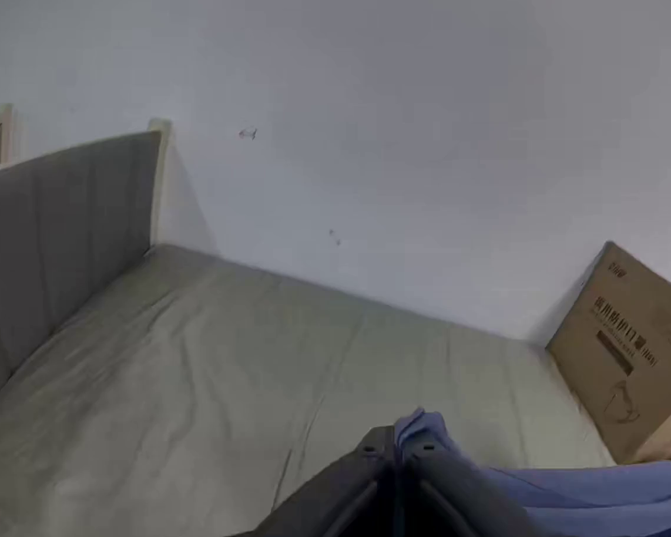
I'd like to know the distance between the point at 651,380 and the point at 311,353. (Unit: cm) Roughly is fine. Number only.
94

I'd like to know the distance between the point at 304,346 and the point at 542,374. (Unit: cm) Roughly is fine. Number only.
80

I'd like to know the distance between the point at 427,349 and the point at 537,409. (Unit: cm) Roughly is fine. Number only.
37

Tell me how far into the scene the point at 462,251 sits, measured from the camera. (Unit: cm) Roughly is fine. Number only.
99

